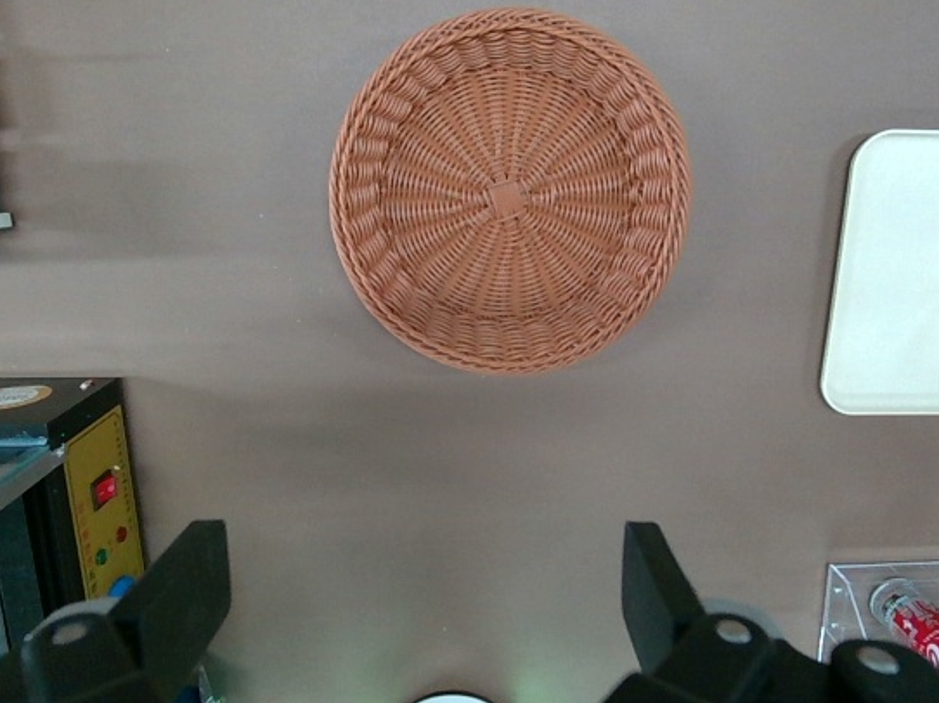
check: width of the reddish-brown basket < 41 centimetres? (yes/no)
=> Yes
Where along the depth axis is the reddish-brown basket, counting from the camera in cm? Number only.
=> 57.9
